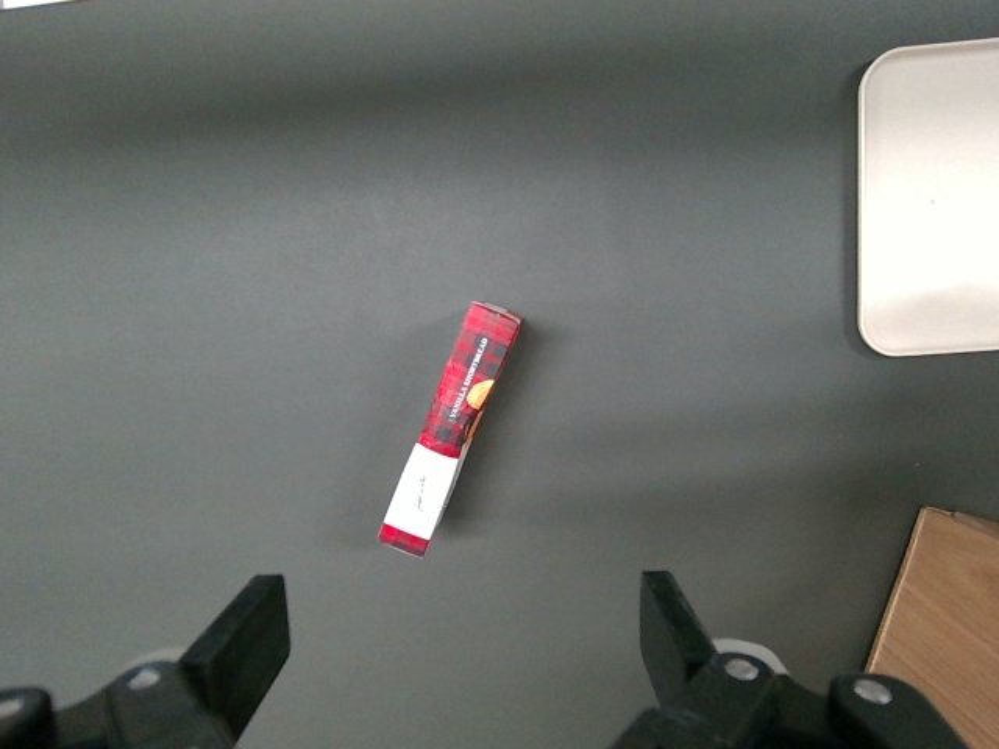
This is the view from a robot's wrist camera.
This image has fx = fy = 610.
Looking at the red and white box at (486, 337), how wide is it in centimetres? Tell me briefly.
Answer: Around 4 cm, I'd say.
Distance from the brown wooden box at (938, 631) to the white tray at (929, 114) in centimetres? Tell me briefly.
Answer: Around 45 cm, point to point.
